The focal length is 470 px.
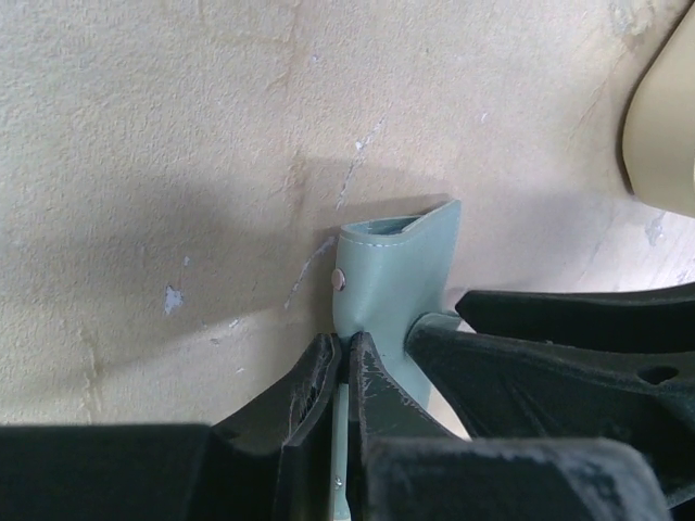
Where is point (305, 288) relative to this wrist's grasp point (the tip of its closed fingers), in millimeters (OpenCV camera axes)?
(-15, -16, 20)

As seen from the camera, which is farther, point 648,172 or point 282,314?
point 648,172

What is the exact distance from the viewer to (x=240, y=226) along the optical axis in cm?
14.6

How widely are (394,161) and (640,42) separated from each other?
0.566ft

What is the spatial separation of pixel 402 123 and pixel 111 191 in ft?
0.320

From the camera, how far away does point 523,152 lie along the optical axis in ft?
0.703

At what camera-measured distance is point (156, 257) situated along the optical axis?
0.135 meters

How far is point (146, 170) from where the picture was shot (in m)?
0.125

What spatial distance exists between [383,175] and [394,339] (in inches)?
2.34

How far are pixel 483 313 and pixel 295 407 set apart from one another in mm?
129

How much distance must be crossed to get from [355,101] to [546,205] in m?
0.135

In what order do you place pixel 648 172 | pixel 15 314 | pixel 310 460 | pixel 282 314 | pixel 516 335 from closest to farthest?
1. pixel 310 460
2. pixel 15 314
3. pixel 282 314
4. pixel 516 335
5. pixel 648 172

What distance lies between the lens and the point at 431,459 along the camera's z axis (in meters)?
0.031

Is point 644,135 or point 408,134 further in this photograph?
point 644,135

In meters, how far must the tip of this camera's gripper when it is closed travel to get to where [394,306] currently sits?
0.021

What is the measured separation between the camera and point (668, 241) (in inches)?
14.07

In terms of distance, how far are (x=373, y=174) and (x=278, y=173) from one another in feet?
0.123

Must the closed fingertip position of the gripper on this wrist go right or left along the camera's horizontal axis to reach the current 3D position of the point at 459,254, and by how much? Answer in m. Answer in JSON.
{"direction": "right", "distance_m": 0.052}

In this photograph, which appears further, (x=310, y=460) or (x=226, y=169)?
(x=226, y=169)

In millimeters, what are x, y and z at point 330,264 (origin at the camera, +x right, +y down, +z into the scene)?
(-6, 1, 171)

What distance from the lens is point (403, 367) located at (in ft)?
0.583

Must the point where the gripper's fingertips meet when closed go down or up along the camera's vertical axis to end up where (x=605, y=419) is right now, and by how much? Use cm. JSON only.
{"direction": "down", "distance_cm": 1.8}

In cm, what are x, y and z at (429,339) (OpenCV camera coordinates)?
(2.9, 2.8, 16.3)

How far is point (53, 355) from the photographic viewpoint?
0.419 ft

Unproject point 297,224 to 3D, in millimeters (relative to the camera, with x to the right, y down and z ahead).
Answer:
(-17, -12, 157)

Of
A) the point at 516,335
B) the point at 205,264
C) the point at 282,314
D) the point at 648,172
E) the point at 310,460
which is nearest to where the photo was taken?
the point at 310,460

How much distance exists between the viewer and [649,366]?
0.387 feet
